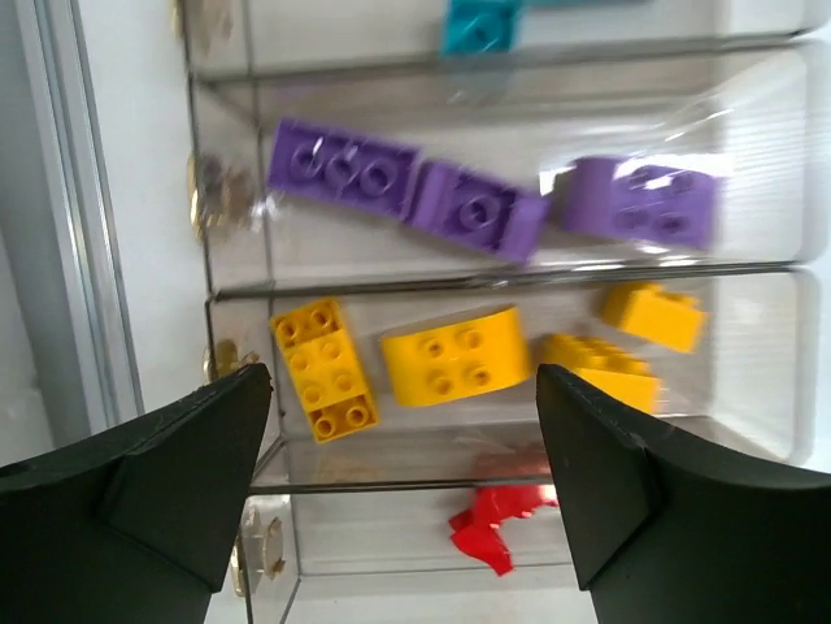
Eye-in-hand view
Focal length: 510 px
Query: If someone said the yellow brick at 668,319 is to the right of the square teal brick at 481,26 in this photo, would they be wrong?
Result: no
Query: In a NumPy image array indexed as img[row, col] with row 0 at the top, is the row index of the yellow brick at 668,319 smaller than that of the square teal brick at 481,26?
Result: no
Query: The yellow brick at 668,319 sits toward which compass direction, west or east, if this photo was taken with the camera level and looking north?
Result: east
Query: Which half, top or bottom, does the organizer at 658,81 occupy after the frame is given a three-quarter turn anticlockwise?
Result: bottom
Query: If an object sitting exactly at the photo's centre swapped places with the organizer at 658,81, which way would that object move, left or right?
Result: right
